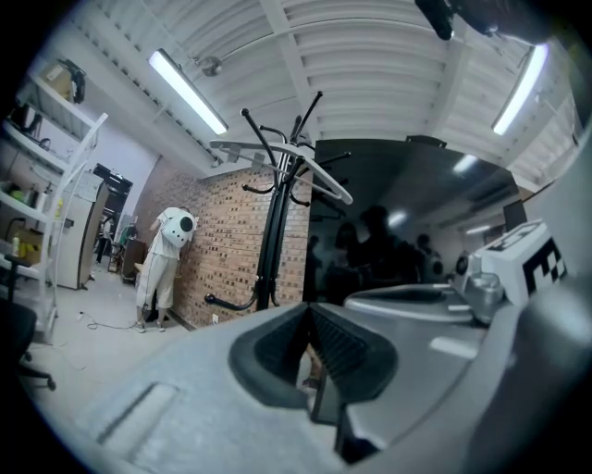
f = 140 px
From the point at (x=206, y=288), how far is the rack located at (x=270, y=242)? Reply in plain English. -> Just about 1.70 m.
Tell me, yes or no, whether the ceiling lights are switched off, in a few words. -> No, they are on.
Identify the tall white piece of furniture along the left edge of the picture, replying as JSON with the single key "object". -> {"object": "shelving unit"}
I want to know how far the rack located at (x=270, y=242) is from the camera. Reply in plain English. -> It's 0.35 m away.
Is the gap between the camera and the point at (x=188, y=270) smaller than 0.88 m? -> no
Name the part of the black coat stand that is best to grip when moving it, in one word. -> Pole
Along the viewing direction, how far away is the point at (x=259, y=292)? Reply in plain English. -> Roughly 0.33 m from the viewpoint.
